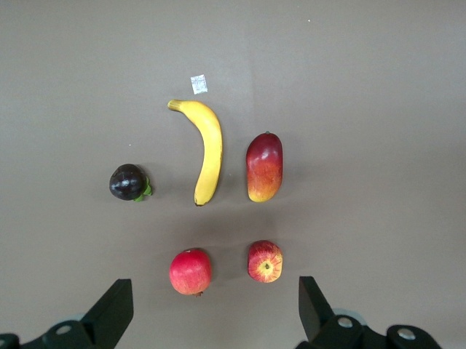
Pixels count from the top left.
(1) Is the banana at a distance of less than 80 cm from the tips of the gripper fingers? (yes/no)
Solution: Yes
(2) Q: in the gripper's own frame, how should the end effector translate to align with the small white tag? Answer in cm. Just the number. Count left and down as positive.
Solution: (+5.4, -19.9)
(3) fingertips to the apple near x=264, y=256 under 20 cm? (yes/no)
Solution: No
(4) I need the approach-axis distance from the fingertips to the red round fruit near x=190, y=268. Answer in cm. Just the number.
Solution: 31.6
(5) am i left of the red round fruit near x=190, y=268
(yes/no)
Solution: No
(6) Ignoring left-right and up-down, how far ahead of the fingers along the tool axis is the small white tag? Answer in cm. Just the number.
Solution: 34.2
